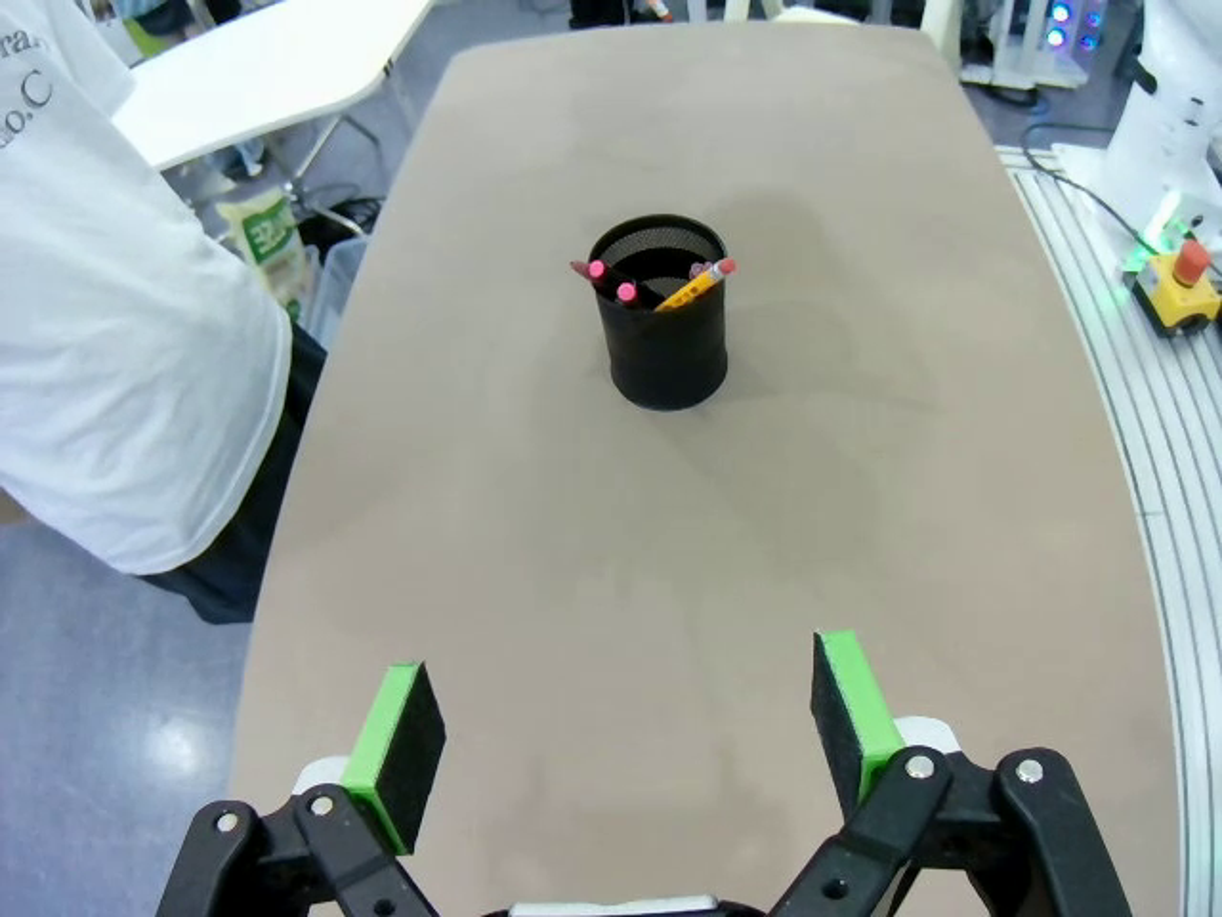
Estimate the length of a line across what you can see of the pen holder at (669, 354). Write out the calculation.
Physical span ≈ 12.6 cm
Edge pixels: (657, 216), (660, 409)
Span in pixels = sqrt((660 - 657)^2 + (409 - 216)^2) = 193 px
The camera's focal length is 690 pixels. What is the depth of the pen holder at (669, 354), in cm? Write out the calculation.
Depth = focal length * physical span / span in pixels = 690 * 12.6 / 193 = 45.0 cm
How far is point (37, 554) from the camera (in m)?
1.681
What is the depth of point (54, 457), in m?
0.453
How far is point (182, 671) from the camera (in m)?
1.441
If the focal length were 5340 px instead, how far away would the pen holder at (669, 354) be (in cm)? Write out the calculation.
Depth = focal length * physical span / span in pixels = 5340 * 12.6 / 193 = 348.6 cm
